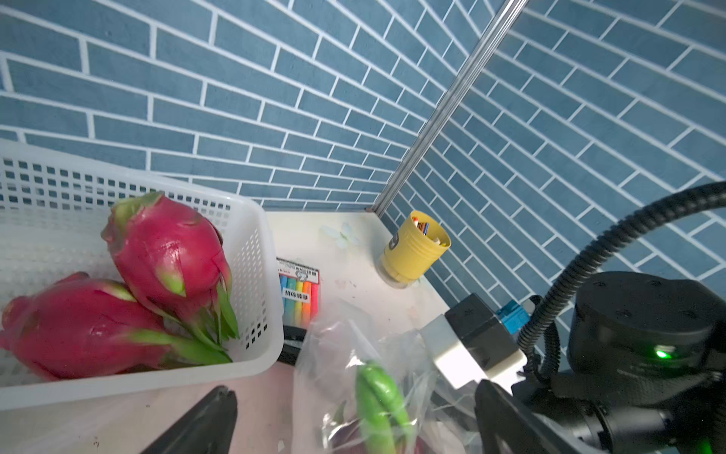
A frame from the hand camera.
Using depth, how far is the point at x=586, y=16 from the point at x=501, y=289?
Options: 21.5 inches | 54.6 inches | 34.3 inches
21.5 inches
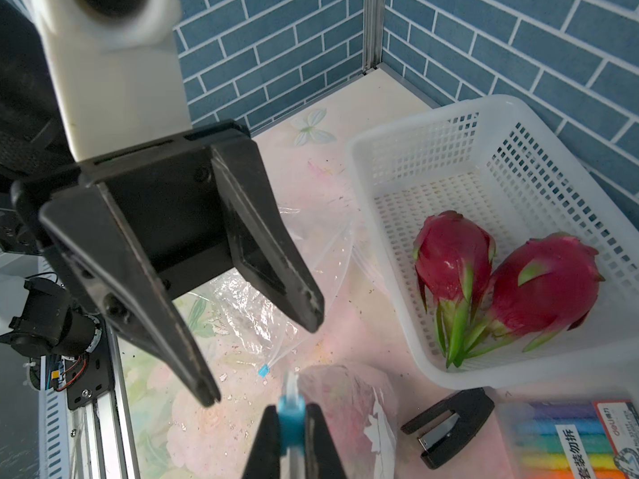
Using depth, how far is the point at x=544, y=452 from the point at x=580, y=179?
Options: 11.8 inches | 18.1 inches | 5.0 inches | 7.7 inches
11.8 inches
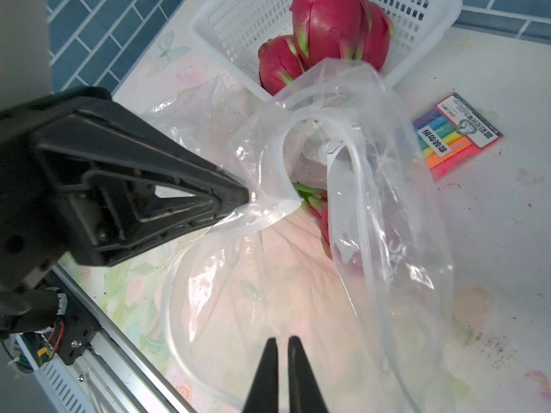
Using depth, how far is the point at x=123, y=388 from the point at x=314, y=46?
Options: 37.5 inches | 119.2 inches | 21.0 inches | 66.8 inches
21.0 inches
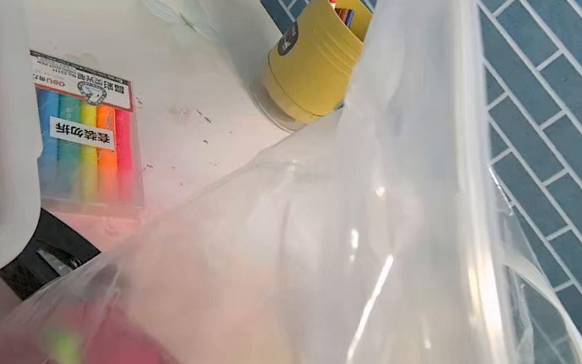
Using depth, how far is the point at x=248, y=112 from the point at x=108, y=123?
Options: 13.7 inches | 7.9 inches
7.9 inches
